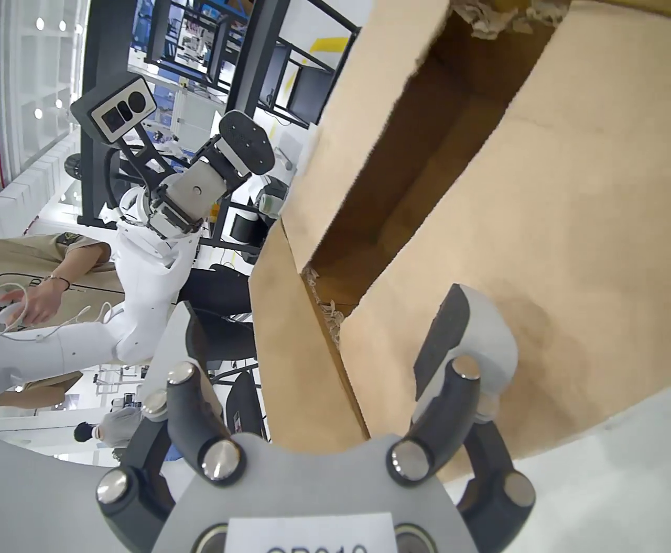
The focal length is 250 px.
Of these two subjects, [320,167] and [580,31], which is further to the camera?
[320,167]

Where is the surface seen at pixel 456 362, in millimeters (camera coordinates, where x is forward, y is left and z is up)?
(74, -37, -26)

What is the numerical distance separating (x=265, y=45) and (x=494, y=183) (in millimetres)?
679

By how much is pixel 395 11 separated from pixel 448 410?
270 mm

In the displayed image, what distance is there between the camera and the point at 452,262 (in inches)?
5.15

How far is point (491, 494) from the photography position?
0.062 metres

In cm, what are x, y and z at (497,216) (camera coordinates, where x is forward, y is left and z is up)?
(11.4, -7.7, 2.6)

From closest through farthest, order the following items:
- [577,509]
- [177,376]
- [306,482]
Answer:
[306,482] → [177,376] → [577,509]

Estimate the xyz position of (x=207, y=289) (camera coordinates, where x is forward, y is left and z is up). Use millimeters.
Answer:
(923, 437, -64)

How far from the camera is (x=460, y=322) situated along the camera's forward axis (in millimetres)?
84

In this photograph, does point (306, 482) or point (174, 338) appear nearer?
point (306, 482)

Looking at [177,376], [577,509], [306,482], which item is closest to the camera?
[306,482]

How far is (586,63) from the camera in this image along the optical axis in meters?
0.088

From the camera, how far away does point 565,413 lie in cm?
8.7

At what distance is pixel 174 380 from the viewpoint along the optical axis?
7.5 centimetres

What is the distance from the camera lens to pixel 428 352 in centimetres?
9.0

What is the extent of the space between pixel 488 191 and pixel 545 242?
35 mm

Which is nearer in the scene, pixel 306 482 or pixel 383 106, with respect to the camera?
pixel 306 482

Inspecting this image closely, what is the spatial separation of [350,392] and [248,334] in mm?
878

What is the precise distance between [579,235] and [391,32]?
0.203m

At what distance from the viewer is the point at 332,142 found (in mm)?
236

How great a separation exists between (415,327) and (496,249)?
60mm

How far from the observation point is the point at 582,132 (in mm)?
89
